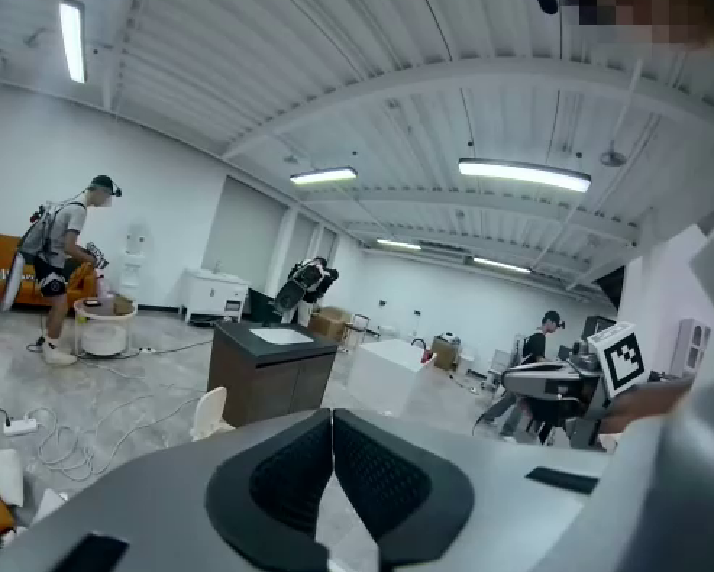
**What depth would a depth sensor at the camera report for the spot at pixel (204,290) (m)? Tell me briefly.**
Looks like 2.86 meters.

**Please tell me the depth of the spot at pixel (310,196) as seen from the camera. I need it in m. Tell me briefly.**
4.34 meters, roughly.

**Could you estimate how far the spot at pixel (187,142) is from the camera (m)? Tell me briefly.**
2.40 meters, roughly.

**depth of the spot at pixel (474,359)
I need it in m. Tell me briefly.**
Estimated at 4.99 meters.

**Which object has the greater depth, the spot at pixel (310,293) or the spot at pixel (207,367)? Answer in a sentence.**
The farther one is the spot at pixel (310,293).

**Give the depth of the spot at pixel (210,146) relative to the camera. I need it in m. Answer in a sentence.**
The camera is 2.71 meters from the spot at pixel (210,146).

**how far away is the spot at pixel (187,142) from the spot at pixel (204,290)
I need it in m. Answer in a sentence.**
It's about 2.31 meters.

